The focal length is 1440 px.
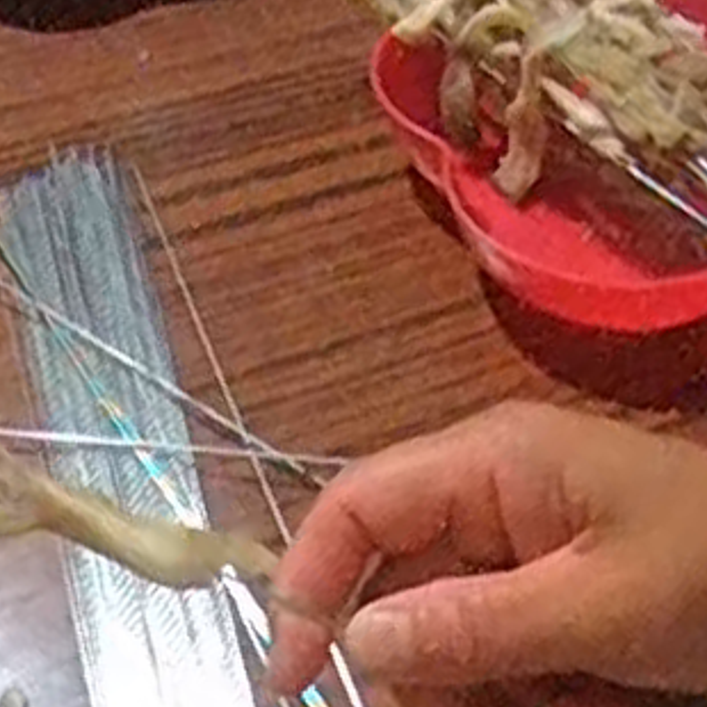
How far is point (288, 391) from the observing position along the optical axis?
17.35 inches

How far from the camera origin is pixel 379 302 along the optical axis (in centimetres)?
46.8

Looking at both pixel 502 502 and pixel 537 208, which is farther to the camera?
pixel 537 208

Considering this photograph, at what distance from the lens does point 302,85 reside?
1.836 feet

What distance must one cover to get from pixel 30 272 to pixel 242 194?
82 millimetres

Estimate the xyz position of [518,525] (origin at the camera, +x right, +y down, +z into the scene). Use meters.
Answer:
(0.034, 0.035, 0.295)

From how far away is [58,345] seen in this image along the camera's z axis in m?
0.449

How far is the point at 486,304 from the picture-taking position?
467mm

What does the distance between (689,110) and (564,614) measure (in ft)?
0.774

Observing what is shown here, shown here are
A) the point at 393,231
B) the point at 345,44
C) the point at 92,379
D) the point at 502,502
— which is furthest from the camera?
the point at 345,44

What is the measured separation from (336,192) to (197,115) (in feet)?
0.245

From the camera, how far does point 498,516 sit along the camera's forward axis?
11.64 inches

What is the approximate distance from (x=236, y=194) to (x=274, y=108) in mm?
55

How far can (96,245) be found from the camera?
1.589ft

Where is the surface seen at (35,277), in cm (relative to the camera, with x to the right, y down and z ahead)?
(-10.4, -2.5, 47.2)

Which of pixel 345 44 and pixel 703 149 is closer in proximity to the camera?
pixel 703 149

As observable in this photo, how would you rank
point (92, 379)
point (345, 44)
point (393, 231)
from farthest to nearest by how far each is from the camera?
point (345, 44)
point (393, 231)
point (92, 379)

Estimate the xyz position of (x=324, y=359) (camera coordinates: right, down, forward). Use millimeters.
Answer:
(-9, 2, 450)

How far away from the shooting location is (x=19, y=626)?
379 mm

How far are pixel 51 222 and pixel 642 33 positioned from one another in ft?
0.711

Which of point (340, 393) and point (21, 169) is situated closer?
point (340, 393)

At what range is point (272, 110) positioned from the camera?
549mm

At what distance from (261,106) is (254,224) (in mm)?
74
